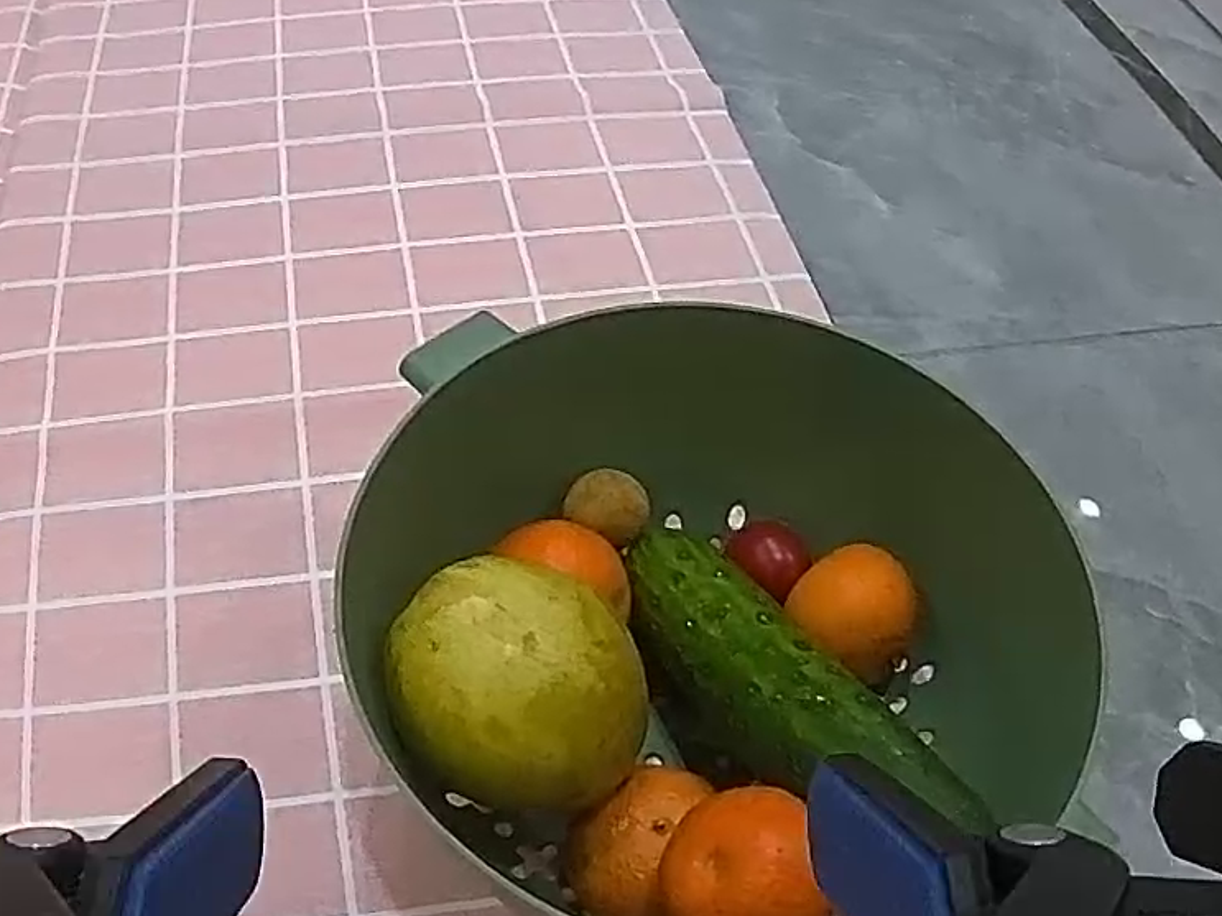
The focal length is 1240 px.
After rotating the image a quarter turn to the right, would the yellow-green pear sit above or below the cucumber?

Above.

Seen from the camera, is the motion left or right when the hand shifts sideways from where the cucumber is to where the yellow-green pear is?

Left.

